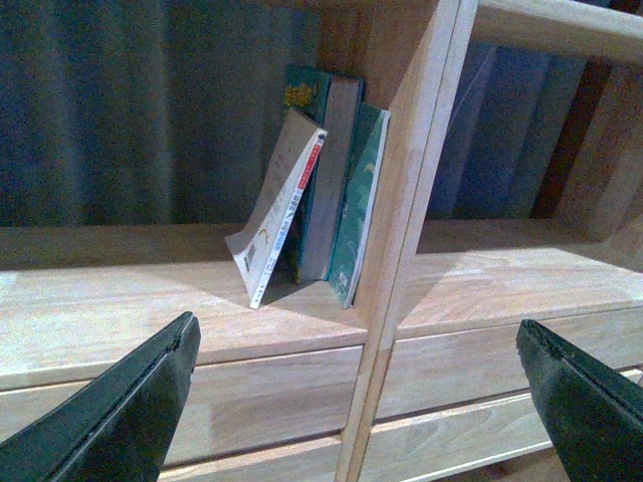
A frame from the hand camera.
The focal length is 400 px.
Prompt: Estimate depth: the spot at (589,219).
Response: 80.5 cm

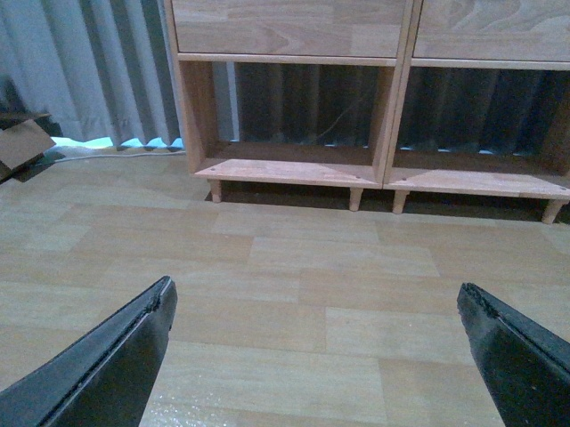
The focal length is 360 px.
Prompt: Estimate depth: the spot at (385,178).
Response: 108.6 cm

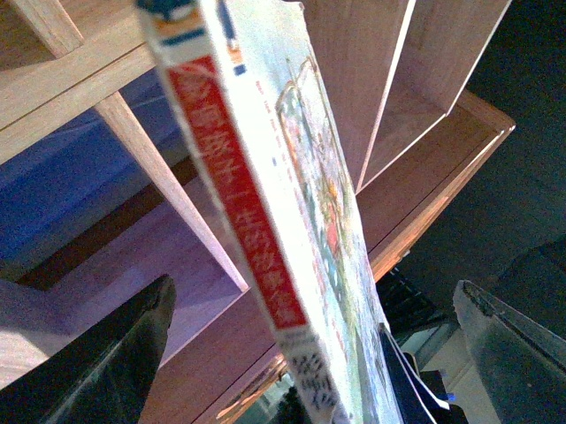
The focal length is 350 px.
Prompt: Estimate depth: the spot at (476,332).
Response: 9.3 cm

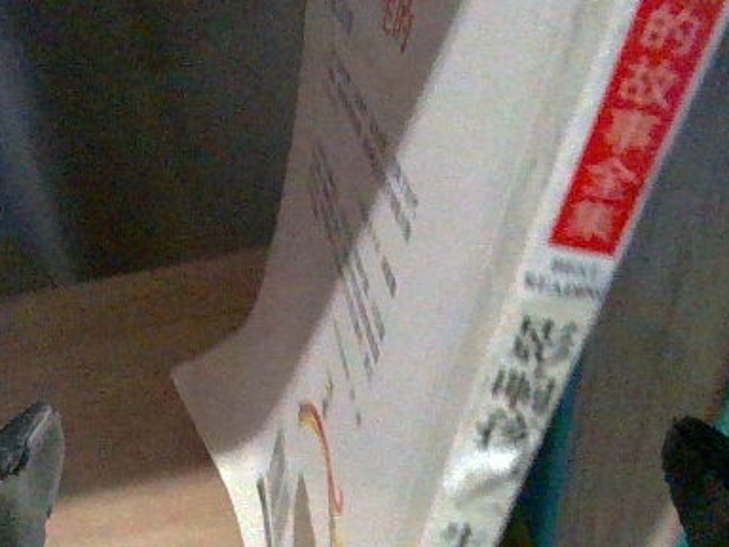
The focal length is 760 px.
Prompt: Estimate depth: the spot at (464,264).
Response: 8.7 cm

